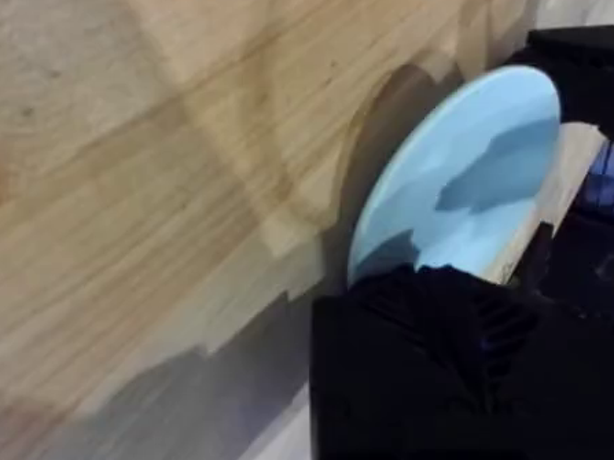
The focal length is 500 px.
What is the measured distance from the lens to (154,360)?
0.395ft

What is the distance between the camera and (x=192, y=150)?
11.3cm

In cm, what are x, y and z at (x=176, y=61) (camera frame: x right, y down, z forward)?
(-2.7, -3.5, 10.3)

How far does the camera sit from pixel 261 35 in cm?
12.0

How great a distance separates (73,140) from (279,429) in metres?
0.128

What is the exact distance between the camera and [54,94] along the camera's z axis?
3.35 inches

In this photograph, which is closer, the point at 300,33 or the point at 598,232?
the point at 300,33

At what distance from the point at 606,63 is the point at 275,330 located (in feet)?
0.683

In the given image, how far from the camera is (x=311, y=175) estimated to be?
15.2 centimetres

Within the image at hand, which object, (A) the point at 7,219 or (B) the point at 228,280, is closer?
(A) the point at 7,219

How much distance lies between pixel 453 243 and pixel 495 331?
5.4 cm

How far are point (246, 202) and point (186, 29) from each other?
0.148 ft

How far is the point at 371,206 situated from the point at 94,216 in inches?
4.13

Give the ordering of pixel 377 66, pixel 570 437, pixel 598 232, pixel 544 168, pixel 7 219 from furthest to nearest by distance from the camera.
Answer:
pixel 598 232, pixel 544 168, pixel 377 66, pixel 570 437, pixel 7 219

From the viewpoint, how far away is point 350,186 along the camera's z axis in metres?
0.167

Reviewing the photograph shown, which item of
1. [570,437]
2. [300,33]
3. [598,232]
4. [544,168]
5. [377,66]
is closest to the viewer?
[570,437]

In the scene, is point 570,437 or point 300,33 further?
point 300,33

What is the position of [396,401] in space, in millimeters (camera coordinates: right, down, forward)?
(23, 44, 127)

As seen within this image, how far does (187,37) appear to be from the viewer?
10.4 centimetres

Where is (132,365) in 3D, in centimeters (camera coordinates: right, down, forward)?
(-4.1, 3.2, 11.5)

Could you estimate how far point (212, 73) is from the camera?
0.111 m

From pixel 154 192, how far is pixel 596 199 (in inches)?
56.16

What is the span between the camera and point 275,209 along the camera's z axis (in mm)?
142
